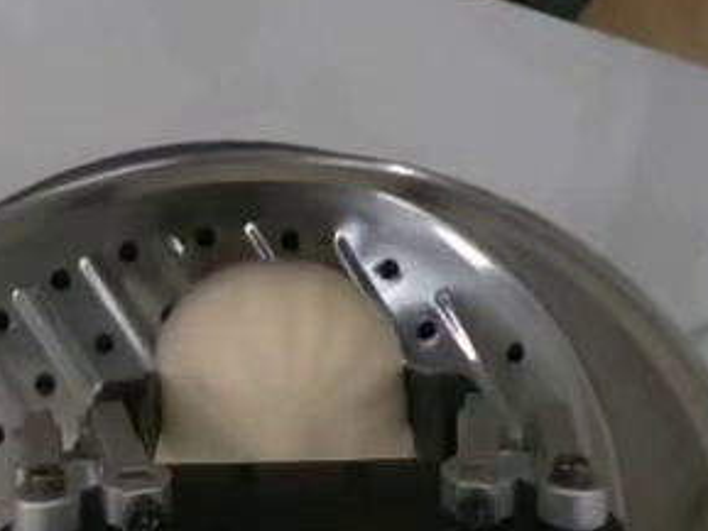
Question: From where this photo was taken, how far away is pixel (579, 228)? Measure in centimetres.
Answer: 45.3 centimetres

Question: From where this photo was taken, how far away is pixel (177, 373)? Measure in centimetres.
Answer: 22.7 centimetres

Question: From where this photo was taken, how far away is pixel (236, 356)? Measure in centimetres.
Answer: 22.8 centimetres

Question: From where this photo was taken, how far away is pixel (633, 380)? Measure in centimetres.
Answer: 26.2 centimetres

